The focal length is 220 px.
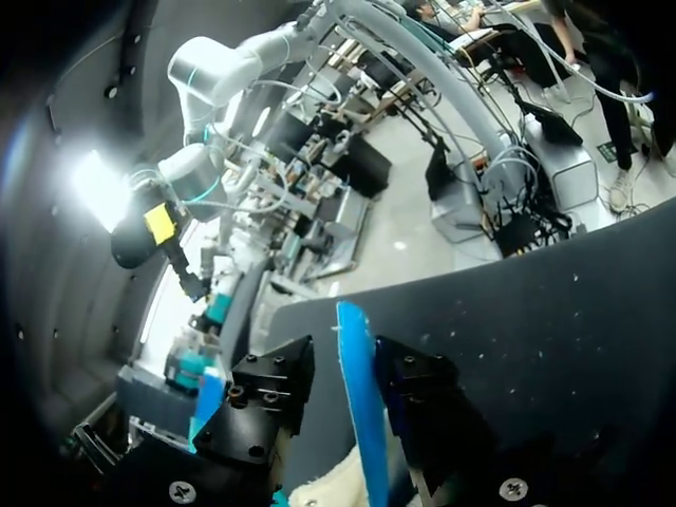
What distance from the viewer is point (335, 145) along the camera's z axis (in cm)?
212.5

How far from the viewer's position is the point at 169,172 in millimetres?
307

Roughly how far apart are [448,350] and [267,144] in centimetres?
236.3

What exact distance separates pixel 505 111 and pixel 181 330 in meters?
6.452

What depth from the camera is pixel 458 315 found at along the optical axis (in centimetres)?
18.9

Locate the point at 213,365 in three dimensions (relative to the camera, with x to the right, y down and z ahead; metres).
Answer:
(-1.075, 0.872, 1.460)

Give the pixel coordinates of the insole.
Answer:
(359, 423)

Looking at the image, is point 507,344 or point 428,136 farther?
point 428,136

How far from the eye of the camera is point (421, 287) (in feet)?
0.808

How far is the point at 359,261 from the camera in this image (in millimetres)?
1868

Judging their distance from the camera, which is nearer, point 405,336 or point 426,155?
point 405,336

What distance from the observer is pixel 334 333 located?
1.148 feet

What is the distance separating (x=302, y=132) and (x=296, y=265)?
6.150 feet

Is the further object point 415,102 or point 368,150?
point 415,102

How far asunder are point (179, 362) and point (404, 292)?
1.851 m

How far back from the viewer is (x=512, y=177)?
694 millimetres

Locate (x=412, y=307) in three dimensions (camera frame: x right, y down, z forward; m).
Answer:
(0.078, 0.055, 0.244)

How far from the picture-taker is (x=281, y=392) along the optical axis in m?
0.071
